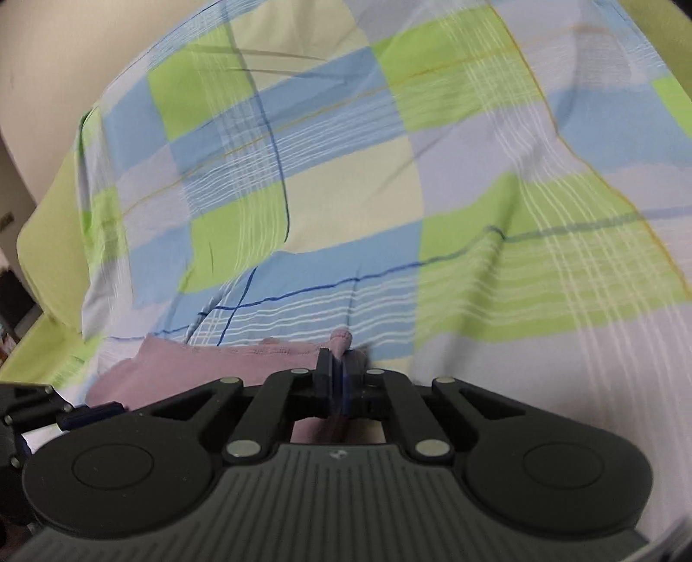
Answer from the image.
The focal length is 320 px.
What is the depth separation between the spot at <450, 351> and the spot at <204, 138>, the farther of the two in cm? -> 30.5
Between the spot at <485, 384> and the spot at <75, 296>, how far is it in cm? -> 102.3
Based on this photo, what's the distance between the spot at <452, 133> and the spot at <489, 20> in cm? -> 17.4
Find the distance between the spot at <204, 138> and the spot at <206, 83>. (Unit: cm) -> 9.3
